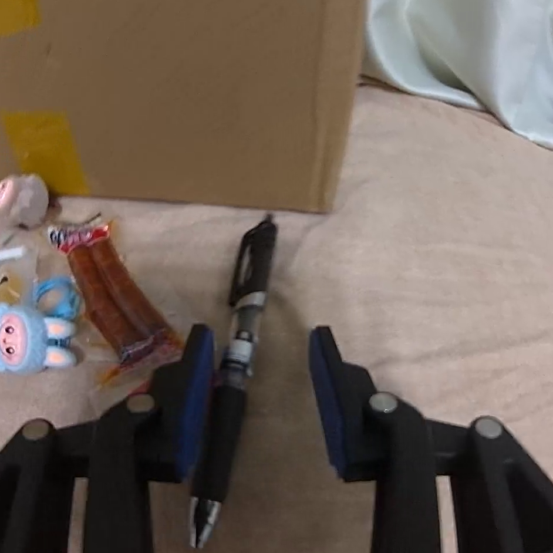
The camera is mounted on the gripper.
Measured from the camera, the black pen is 0.141 meters away.
